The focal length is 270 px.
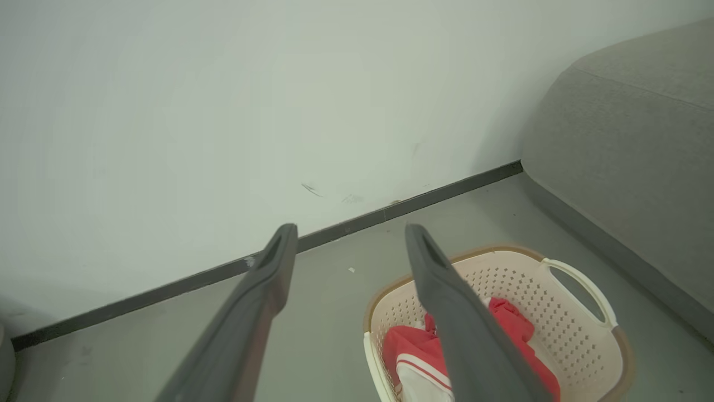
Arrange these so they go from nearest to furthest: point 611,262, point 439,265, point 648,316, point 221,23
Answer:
point 439,265 < point 221,23 < point 648,316 < point 611,262

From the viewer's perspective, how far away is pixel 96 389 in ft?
1.58

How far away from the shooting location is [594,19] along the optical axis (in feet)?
1.69

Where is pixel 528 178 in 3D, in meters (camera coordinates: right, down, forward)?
(0.368, -0.034, 0.568)

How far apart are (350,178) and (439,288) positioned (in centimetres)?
52.0

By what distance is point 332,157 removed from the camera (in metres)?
0.55

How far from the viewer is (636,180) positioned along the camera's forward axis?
357mm

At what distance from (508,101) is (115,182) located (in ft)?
2.57

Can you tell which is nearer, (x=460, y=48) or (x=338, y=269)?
(x=460, y=48)

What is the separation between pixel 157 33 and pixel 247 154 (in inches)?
8.52

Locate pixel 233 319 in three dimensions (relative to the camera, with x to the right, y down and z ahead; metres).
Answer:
(-0.030, 0.031, 0.066)

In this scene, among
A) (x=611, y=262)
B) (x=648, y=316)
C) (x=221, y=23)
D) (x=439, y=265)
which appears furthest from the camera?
(x=611, y=262)

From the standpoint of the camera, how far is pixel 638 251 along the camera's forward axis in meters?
0.38

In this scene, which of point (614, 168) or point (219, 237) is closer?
point (614, 168)

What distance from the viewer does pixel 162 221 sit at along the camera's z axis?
20.75 inches

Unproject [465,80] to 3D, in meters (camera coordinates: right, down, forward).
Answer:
(0.215, -0.224, 0.524)

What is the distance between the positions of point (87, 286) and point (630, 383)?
922 mm

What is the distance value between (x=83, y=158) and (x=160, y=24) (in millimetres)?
258

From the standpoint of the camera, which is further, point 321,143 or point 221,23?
point 321,143

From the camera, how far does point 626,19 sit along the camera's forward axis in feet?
1.75

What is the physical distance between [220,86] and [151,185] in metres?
0.23

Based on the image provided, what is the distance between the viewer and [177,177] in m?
0.48

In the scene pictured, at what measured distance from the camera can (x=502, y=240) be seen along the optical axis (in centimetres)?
58.4
